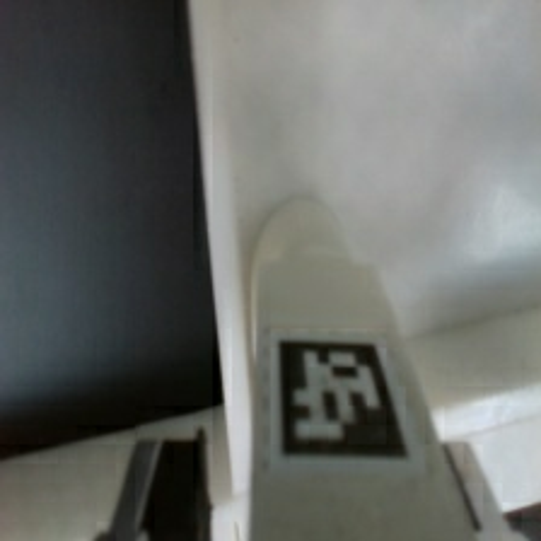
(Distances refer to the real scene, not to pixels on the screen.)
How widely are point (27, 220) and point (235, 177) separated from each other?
0.215 ft

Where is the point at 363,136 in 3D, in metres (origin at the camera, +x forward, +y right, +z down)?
(0.122, 0.028, -0.023)

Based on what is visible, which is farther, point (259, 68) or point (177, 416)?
point (177, 416)

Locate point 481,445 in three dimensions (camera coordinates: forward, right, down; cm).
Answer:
(12.2, 6.6, 3.2)

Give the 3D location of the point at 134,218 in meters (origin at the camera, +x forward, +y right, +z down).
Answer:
(0.123, -0.045, -0.009)

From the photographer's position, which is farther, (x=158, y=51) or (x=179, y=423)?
(x=179, y=423)

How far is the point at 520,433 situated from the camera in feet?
0.403

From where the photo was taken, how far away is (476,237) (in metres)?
0.134

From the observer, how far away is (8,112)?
11.3 centimetres

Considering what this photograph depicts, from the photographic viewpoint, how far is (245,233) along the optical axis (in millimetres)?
119

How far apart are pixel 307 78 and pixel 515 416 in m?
0.089

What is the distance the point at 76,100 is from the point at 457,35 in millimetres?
116

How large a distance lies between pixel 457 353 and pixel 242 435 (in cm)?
7.6

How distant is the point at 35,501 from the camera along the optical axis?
0.120 metres

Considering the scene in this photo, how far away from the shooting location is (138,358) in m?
0.134

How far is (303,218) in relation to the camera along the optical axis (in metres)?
0.117

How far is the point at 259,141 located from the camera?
0.118 meters

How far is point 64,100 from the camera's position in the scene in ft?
0.371

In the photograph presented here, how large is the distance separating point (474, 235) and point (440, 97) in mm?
32

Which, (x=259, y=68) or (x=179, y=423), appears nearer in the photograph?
(x=259, y=68)

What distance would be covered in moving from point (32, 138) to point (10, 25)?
18 millimetres
